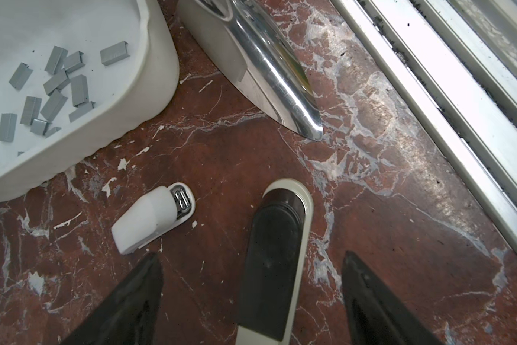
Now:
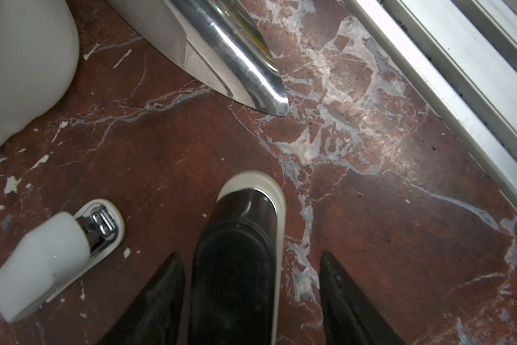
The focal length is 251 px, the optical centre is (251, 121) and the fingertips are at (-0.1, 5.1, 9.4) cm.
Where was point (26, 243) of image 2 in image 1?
[142, 200]
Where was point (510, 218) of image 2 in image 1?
[500, 248]
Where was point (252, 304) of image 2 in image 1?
[285, 256]
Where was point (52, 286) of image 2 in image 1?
[151, 234]
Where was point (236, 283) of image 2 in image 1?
[277, 241]
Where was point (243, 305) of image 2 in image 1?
[279, 255]
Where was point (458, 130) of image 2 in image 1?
[460, 170]
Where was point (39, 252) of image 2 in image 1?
[151, 207]
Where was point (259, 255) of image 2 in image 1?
[293, 226]
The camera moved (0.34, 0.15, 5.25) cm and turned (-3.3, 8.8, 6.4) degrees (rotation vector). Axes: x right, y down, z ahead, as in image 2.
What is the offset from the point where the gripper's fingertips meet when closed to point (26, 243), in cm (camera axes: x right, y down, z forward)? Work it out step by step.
Same point in image 1: (142, 200)
Lens distortion: small
Corrected for the turn = (142, 200) rotated by (3.3, -8.8, -6.4) degrees = (105, 205)
Parallax in x = 105 - 26 = 79 px
Pixels from centre = 105 - 251 = -146 px
Depth = (focal length * move right - pixels from centre * move ahead) / parallax = (251 * 0.34 - (-146) * 5.25) / 79 = (85.34 - (-766.5)) / 79 = 851.84 / 79 = 10.8 cm
Right of the camera: about -9.7 cm
Down from the camera: about 4.9 cm
From the fingertips = (right, down, depth) - fingertips = (-9.7, 4.9, 10.8) - (-0.1, 5.1, 9.4) = (-9.6, -0.2, 1.4) cm
Between the fingers? no
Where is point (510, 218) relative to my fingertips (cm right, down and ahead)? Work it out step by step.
Same point in image 1: (500, 248)
Lens distortion: small
Corrected for the turn = (500, 248) rotated by (3.3, -8.8, -6.4) degrees = (438, 194)
Parallax in x = 438 - 510 = -72 px
Pixels from centre = 438 - 251 = 187 px
Depth = (focal length * move right - pixels from centre * move ahead) / parallax = (251 * 0.34 - 187 * 5.25) / (-72) = (85.34 - 981.75) / (-72) = -896.41 / (-72) = 12.5 cm
Right of the camera: about 13.0 cm
Down from the camera: about 4.5 cm
From the fingertips = (right, down, depth) - fingertips = (13.0, 4.5, 12.5) - (-0.1, 5.1, 9.4) = (13.1, -0.6, 3.1) cm
Between the fingers? no
